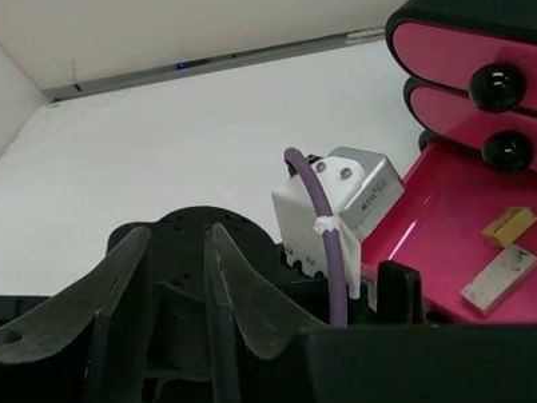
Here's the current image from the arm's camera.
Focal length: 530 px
Operator: Could you estimate how far the round black knob at (496, 90) is from the fingertips of the gripper? A rough figure will do.
Robot: ~25 cm
